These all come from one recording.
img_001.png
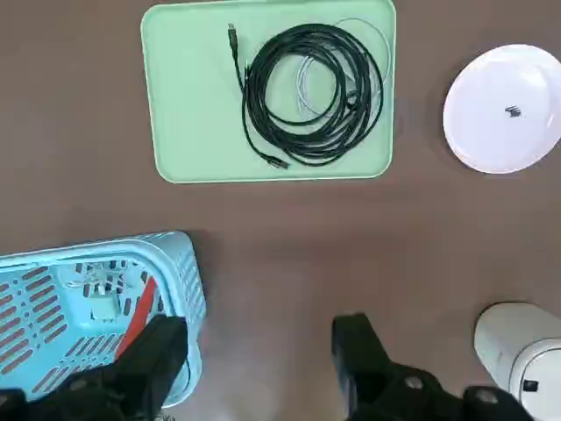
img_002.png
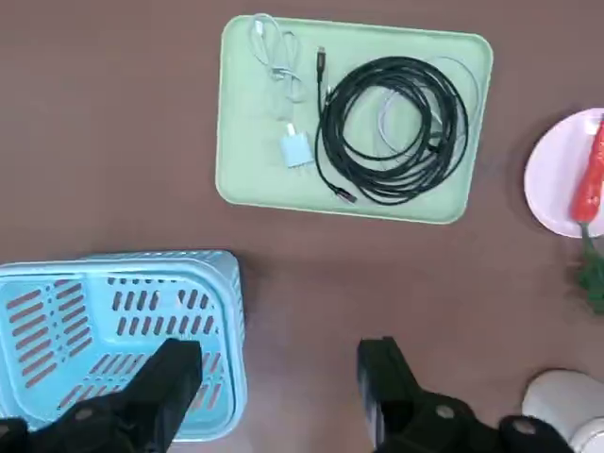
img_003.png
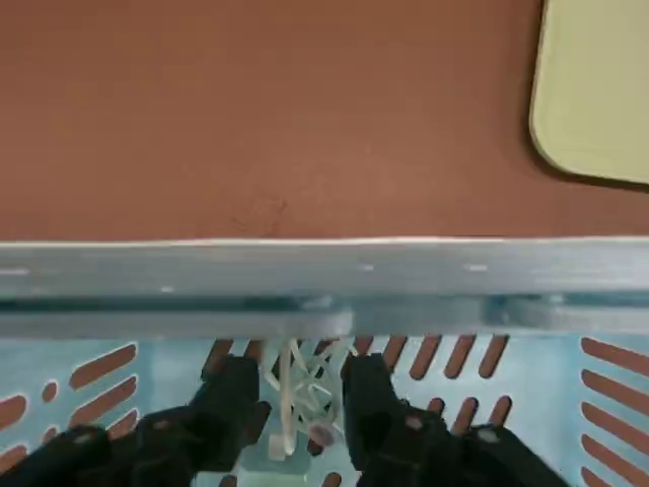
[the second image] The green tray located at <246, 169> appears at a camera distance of 55.4cm.
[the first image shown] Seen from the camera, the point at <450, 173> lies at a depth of 53.7cm.
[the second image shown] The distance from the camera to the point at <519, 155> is 53.0cm.
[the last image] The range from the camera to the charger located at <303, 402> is 24.2cm.
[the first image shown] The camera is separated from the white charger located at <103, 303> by 59.3cm.
